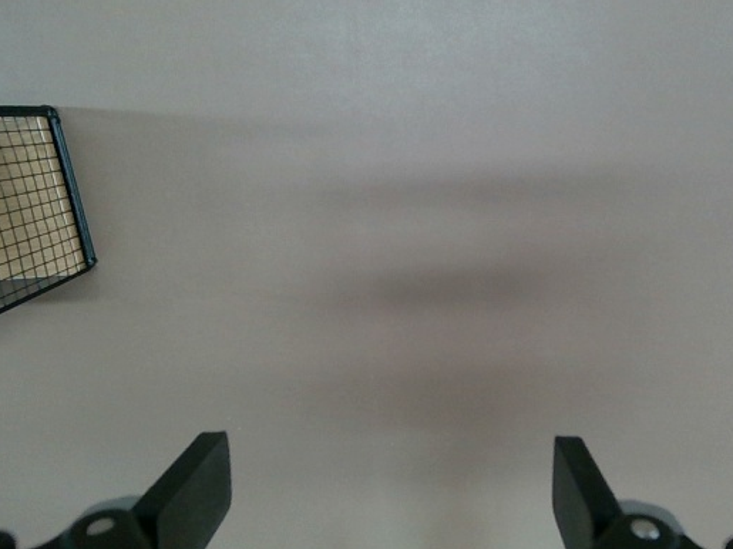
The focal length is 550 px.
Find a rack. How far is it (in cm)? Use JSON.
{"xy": [24, 211], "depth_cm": 50.3}
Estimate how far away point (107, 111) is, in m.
0.508
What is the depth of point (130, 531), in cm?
10.6
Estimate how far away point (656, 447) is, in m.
0.598
